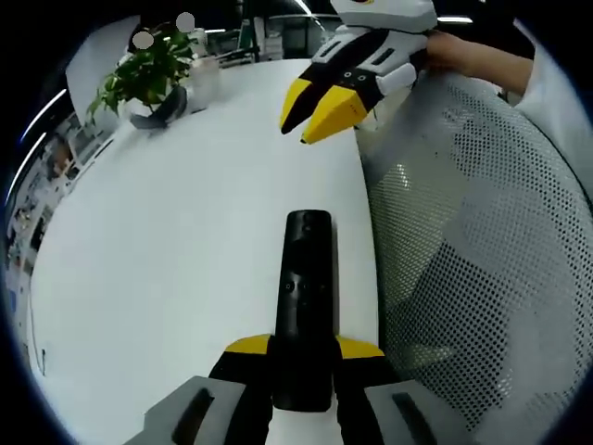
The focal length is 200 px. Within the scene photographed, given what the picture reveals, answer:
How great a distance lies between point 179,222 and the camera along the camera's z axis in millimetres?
179

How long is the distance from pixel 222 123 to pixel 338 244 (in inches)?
12.61

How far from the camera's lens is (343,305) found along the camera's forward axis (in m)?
0.137

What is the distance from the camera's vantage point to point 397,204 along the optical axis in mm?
185

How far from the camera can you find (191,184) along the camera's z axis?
0.685 feet

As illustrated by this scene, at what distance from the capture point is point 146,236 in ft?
0.555

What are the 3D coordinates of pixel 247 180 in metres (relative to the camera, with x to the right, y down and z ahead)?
(-0.067, -0.067, 0.206)

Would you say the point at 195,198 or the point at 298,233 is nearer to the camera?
the point at 298,233

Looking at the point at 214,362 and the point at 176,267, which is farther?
the point at 176,267

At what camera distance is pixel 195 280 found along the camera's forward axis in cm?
14.6

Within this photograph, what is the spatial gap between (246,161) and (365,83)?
0.178 metres

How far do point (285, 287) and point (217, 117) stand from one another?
1.292 feet

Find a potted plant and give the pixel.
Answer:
[149, 79]

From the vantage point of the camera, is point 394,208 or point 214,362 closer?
point 214,362

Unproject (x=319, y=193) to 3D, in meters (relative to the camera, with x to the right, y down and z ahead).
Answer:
(0.011, -0.047, 0.194)

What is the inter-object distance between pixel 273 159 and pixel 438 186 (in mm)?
187

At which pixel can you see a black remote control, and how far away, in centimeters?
(308, 278), 11.8 centimeters

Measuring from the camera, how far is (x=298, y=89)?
11.0cm

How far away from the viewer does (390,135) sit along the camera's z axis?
0.644 ft
